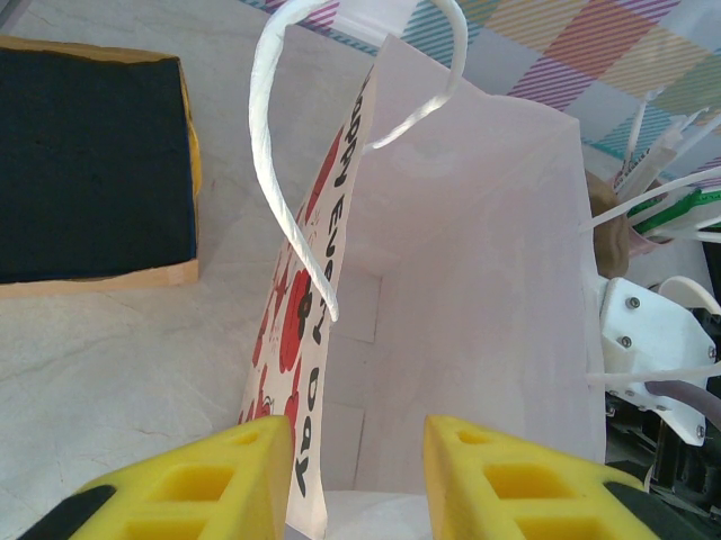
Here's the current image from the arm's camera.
[INFO] the surface at (379,210)/the surface at (620,118) farther from lens: surface at (620,118)
[INFO] closest between the surface at (443,475) and the surface at (53,335): surface at (443,475)
[INFO] distance from camera to the surface at (577,110) (millimetres): 637
[INFO] lens-to-surface at (123,379) distance (millimetres): 353
[INFO] the surface at (23,325) to the surface at (123,379) straight line (millimetres): 87
